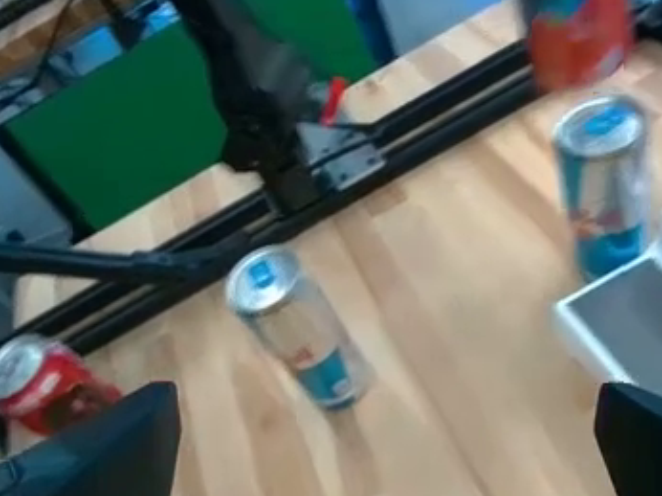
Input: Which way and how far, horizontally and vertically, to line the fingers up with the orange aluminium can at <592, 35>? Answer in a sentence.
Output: The in-plane displacement between the gripper axis and the orange aluminium can at <592, 35> amounts to 5.5 inches to the right and 3.2 inches up.
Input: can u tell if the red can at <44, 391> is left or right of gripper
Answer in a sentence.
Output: With respect to the fingers, the red can at <44, 391> is located on the left.
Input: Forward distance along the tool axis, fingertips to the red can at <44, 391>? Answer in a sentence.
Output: The forward distance from the fingertips along the gripper's pointing direction to the red can at <44, 391> is 11.9 inches.
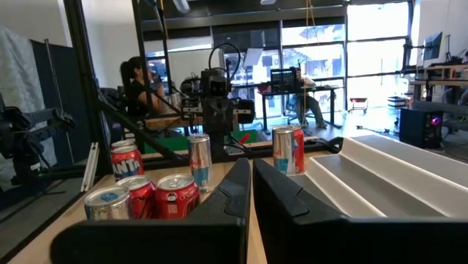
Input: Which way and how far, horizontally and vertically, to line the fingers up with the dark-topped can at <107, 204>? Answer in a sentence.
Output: The in-plane displacement between the gripper axis and the dark-topped can at <107, 204> amounts to 6.2 inches to the left and 4.9 inches down.
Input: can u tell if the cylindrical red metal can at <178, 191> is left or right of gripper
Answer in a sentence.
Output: With respect to the fingers, the cylindrical red metal can at <178, 191> is located on the left.
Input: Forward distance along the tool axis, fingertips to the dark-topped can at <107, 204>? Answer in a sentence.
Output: The forward distance from the fingertips along the gripper's pointing direction to the dark-topped can at <107, 204> is 5.3 inches.
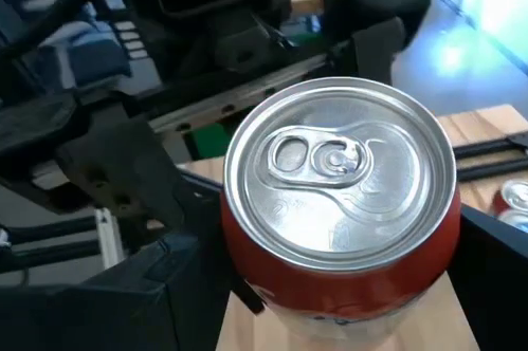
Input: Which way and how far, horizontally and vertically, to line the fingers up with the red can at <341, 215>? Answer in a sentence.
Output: The in-plane displacement between the gripper axis and the red can at <341, 215> amounts to 0.2 inches to the left and 0.7 inches up.
